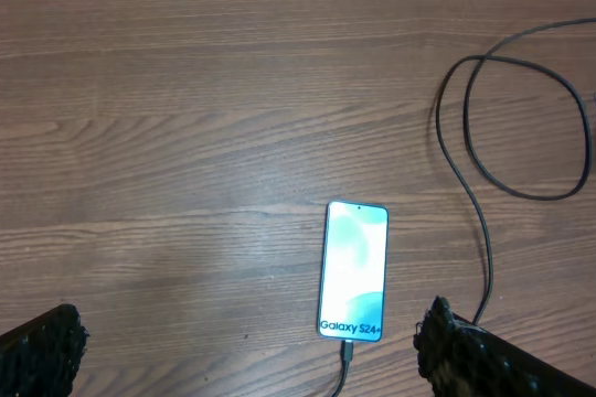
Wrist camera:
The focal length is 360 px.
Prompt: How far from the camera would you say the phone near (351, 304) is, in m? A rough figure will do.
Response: 0.41 metres

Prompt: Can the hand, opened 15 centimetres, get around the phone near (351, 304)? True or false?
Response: True

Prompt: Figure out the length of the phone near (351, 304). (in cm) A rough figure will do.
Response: 16 centimetres

